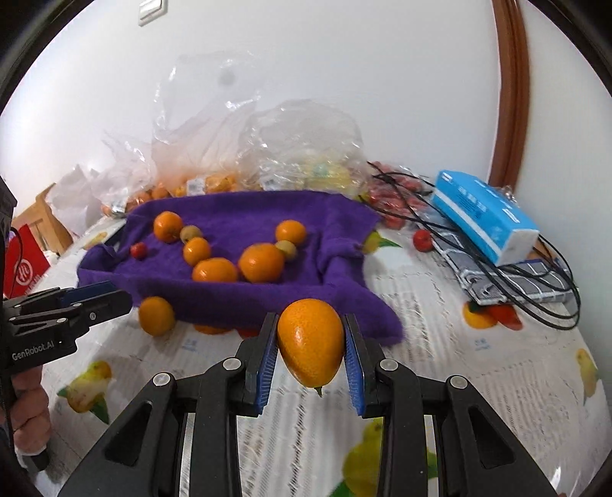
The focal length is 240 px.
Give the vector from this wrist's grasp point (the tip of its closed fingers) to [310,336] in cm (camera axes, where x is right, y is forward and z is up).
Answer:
(-0.1, -3.3, 0.4)

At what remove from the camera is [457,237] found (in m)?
0.26

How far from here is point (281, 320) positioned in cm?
10.7

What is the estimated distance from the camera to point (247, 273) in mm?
206

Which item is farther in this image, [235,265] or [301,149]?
[301,149]

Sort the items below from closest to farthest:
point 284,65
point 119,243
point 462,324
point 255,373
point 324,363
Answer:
point 255,373 → point 324,363 → point 462,324 → point 119,243 → point 284,65

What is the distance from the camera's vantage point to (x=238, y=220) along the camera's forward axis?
33.2cm

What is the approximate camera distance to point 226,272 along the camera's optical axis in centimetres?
19.3

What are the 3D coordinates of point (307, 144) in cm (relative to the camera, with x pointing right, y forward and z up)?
(-0.5, 29.2, 15.7)

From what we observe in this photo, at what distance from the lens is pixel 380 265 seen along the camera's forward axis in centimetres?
24.3

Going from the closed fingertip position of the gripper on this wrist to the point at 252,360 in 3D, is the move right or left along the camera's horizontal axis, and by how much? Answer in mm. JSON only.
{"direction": "left", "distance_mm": 23}

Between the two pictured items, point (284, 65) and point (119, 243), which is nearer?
point (119, 243)

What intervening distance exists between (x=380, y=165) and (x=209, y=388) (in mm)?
460

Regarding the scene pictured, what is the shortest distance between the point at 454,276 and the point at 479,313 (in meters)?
0.06

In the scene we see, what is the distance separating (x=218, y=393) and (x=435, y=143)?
0.54m

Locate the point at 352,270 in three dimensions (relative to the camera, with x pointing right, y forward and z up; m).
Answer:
(0.034, 0.196, -0.009)

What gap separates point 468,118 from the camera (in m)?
0.35

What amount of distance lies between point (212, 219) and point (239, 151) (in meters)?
0.12

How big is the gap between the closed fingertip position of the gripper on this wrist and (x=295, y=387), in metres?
0.05

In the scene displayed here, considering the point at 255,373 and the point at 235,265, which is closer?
the point at 255,373

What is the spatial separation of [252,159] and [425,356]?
0.35 metres

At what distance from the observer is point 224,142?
0.34 m

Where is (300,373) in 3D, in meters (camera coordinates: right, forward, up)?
(-0.005, 0.095, -0.050)

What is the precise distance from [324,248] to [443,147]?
0.41 meters

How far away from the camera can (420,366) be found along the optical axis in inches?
5.84

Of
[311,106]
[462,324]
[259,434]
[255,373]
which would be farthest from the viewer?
[311,106]

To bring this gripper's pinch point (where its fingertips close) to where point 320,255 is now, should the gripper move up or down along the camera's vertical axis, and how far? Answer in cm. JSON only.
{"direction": "up", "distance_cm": 4.1}
